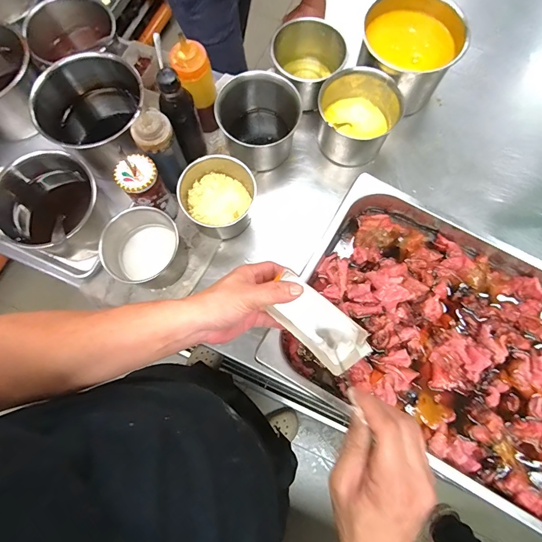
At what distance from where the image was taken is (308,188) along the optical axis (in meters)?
0.667

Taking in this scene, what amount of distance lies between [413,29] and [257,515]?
2.506ft

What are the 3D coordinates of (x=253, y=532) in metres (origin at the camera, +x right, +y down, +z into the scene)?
(-0.017, 0.247, 0.333)

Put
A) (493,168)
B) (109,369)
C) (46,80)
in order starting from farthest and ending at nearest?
(493,168)
(46,80)
(109,369)

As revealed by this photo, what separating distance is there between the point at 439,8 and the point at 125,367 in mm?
732

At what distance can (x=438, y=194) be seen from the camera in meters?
0.656

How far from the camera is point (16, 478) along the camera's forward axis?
8.52 inches

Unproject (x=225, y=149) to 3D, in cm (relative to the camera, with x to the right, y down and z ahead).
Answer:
(-8.4, -22.5, 65.5)

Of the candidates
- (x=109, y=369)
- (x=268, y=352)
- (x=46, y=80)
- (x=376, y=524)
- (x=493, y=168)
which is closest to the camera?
(x=376, y=524)

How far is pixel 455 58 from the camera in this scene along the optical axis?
60.4 cm

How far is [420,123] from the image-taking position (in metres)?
0.708

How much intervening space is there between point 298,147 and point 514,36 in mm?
552

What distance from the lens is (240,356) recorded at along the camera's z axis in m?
0.588

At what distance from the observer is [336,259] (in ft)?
1.870

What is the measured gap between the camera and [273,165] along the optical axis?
0.660 metres

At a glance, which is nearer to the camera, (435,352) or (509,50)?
(435,352)

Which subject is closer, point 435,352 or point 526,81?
point 435,352

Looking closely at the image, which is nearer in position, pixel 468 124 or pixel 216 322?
pixel 216 322

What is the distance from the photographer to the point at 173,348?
0.389 m

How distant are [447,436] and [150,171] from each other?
0.565 meters

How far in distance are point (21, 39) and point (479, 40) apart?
0.908 meters

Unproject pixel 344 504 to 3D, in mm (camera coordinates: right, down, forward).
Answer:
(56, 178, 269)

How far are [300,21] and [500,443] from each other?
75.8 cm
